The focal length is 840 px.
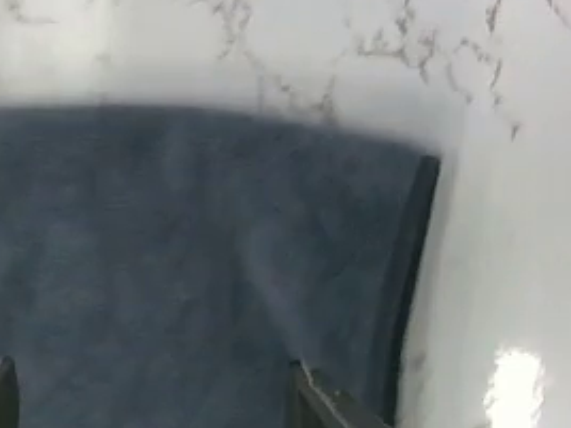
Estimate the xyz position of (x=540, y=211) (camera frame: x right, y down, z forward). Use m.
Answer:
(0.072, 0.000, 0.254)

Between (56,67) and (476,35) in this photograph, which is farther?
(56,67)

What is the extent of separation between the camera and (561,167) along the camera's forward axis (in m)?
0.25

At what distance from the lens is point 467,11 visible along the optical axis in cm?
25.7

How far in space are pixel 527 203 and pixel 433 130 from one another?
3.4 centimetres

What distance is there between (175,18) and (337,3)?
5.1cm

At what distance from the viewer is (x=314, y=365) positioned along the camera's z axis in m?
0.25

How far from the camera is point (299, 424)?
5.42 inches

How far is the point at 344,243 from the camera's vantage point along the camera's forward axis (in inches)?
9.63

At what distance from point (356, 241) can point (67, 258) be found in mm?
99

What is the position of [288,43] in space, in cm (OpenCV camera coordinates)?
(0.0, -5.2, 26.5)

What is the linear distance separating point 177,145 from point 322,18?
0.06 m

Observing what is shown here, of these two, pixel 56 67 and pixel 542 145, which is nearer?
pixel 542 145

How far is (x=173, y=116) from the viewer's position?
0.27 meters

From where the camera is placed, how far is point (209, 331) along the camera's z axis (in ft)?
0.86

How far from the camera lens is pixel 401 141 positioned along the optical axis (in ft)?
0.85

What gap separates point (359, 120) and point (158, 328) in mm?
90

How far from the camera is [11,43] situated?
28.0 cm

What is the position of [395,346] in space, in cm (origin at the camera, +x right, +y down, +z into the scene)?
(3.1, 3.8, 24.4)

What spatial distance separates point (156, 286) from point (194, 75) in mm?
69

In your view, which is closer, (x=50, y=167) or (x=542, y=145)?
(x=542, y=145)
